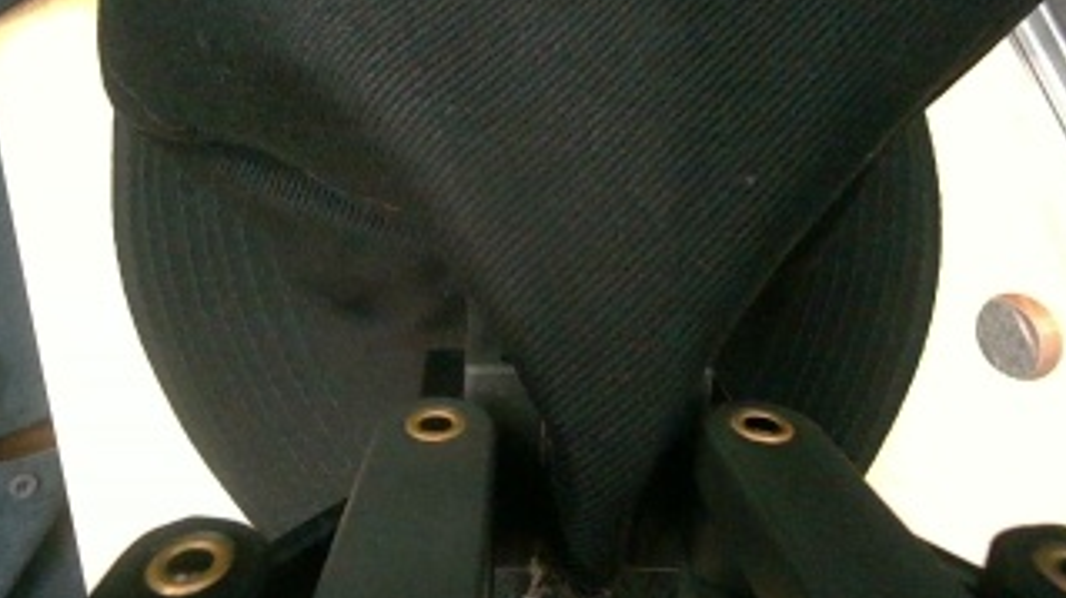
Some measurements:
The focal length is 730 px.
Input: Planning a pinch grasp on the round brown grommet: how wide is it, in cm? Tell me briefly.
Output: Width-wise, the round brown grommet comes in at 4.8 centimeters.
Input: Give the depth of the round brown grommet relative to the camera. (in cm) Answer in a sentence.
Output: The scene depth at the round brown grommet is 40.8 centimeters.
